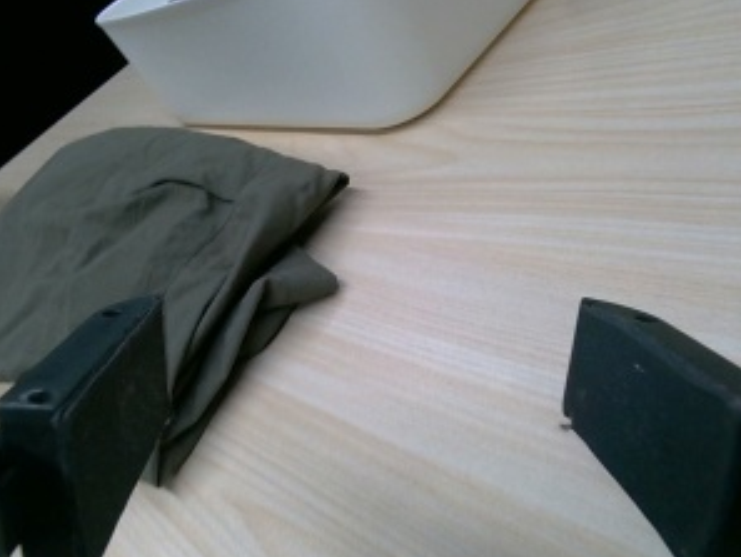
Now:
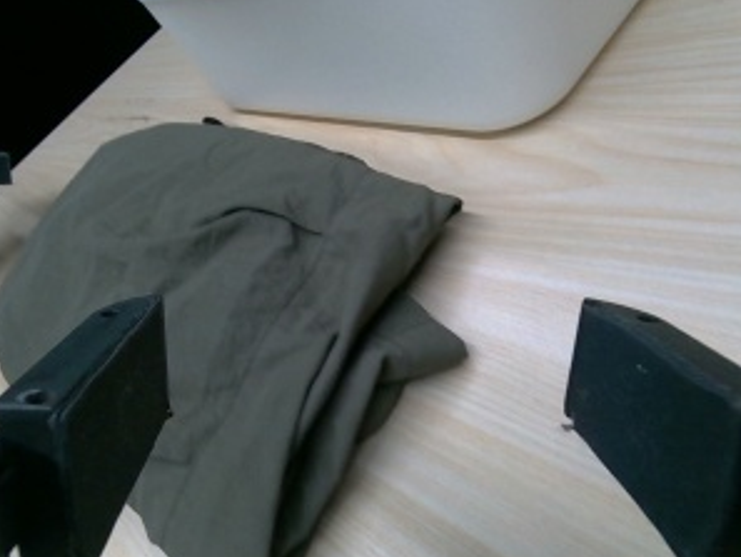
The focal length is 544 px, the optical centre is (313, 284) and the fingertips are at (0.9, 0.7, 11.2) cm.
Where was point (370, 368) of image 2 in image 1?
[254, 292]
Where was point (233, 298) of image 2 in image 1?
[152, 247]
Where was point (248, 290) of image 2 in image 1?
[166, 241]
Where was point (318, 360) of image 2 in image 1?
[214, 289]
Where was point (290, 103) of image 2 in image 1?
[228, 114]
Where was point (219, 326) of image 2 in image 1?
[140, 268]
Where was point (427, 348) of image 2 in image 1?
[304, 279]
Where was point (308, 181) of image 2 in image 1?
[225, 161]
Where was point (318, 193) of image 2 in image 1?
[232, 170]
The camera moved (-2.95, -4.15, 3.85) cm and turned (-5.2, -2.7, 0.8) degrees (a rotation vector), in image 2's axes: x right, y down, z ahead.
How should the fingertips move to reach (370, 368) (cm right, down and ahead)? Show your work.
In image 1: (254, 292)
Lens distortion: small
With the camera's turn undone = (254, 292) rotated by (5.2, 2.7, -0.8) degrees = (279, 243)
Disparity in y = 243 - 368 = -125 px
Pixels from centre = 243 - 284 = -41 px
Depth = (focal length · move down - pixels from centre · move ahead) / disparity = (544 · (-4.15) - (-41) · 3.85) / (-125) = (-2257.6 - (-157.85)) / (-125) = -2099.75 / (-125) = 16.8 cm
Right of the camera = (x - centre x) · depth / focal length = (370 - 313) · 16.8 / 544 = 1.8 cm
Down from the camera = (y - centre y) · depth / focal length = (368 - 284) · 16.8 / 544 = 2.6 cm
Offset = (right, down, depth) - fingertips = (1.8, 2.6, 16.8) - (0.9, 0.7, 11.2) = (0.9, 1.9, 5.6) cm
Is that point where the fingertips would close? no
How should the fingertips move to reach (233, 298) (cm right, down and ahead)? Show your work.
In image 1: (152, 247)
Lens distortion: small
With the camera's turn undone = (152, 247) rotated by (5.2, 2.7, -0.8) degrees = (177, 200)
Disparity in y = 200 - 298 = -98 px
Pixels from centre = 200 - 284 = -84 px
Depth = (focal length · move down - pixels from centre · move ahead) / disparity = (544 · (-4.15) - (-84) · 3.85) / (-98) = (-2257.6 - (-323.4)) / (-98) = -1934.2 / (-98) = 19.7 cm
Right of the camera = (x - centre x) · depth / focal length = (233 - 313) · 19.7 / 544 = -2.9 cm
Down from the camera = (y - centre y) · depth / focal length = (298 - 284) · 19.7 / 544 = 0.5 cm
Offset = (right, down, depth) - fingertips = (-2.9, 0.5, 19.7) - (0.9, 0.7, 11.2) = (-3.8, -0.2, 8.5) cm
Is that point where the fingertips would close? no
